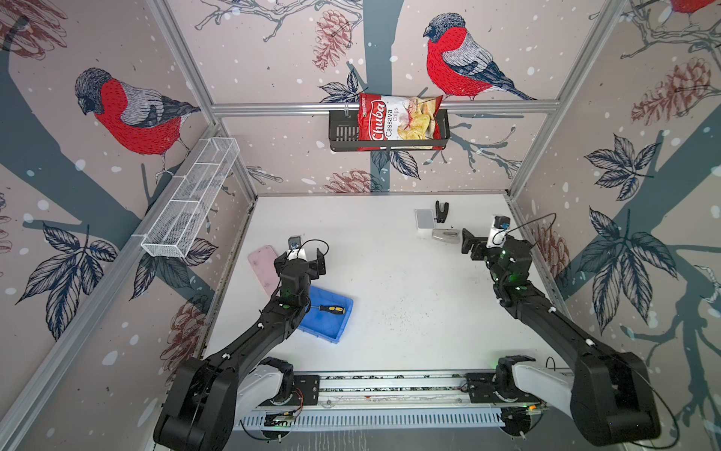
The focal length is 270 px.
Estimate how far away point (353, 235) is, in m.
1.087
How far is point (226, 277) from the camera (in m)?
1.030
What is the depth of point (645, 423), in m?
0.403
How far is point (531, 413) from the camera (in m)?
0.708
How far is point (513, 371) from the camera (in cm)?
64.3
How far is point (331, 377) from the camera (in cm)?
77.8
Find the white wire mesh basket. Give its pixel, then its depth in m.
(192, 192), 0.809 m
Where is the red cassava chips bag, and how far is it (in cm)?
(382, 117), 89.2 cm
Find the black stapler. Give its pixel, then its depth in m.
(441, 215), 1.131 m
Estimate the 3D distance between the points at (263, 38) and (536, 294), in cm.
100.5
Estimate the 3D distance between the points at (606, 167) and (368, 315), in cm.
81.8
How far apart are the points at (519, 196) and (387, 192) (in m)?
0.601
